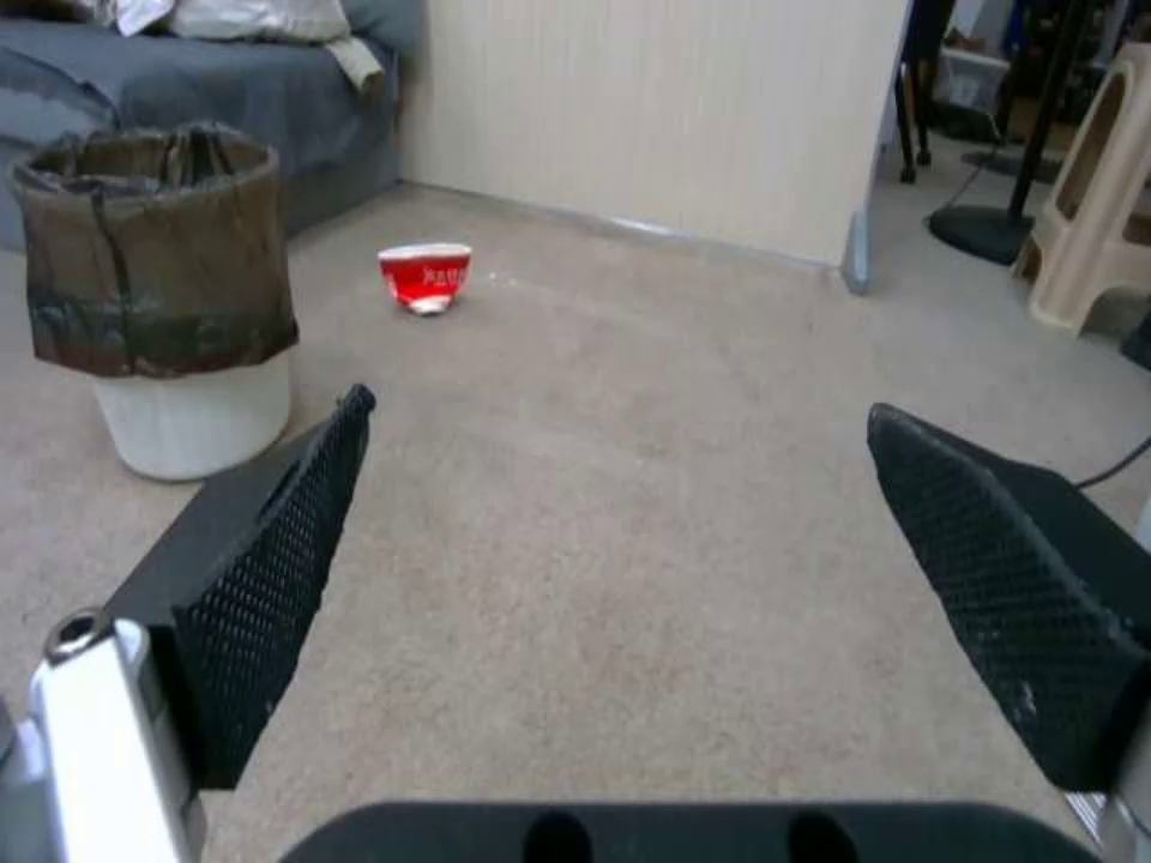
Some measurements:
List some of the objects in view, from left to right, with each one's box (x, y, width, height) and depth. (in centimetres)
- gray sofa: [0, 0, 422, 249]; 127.8 cm
- white trash bin: [94, 350, 199, 131]; 64.3 cm
- red paper cup: [378, 243, 93, 72]; 101.4 cm
- black stand: [928, 0, 164, 266]; 159.7 cm
- white trash bin: [934, 47, 76, 73]; 314.3 cm
- beige plastic stool: [1014, 43, 137, 291]; 114.6 cm

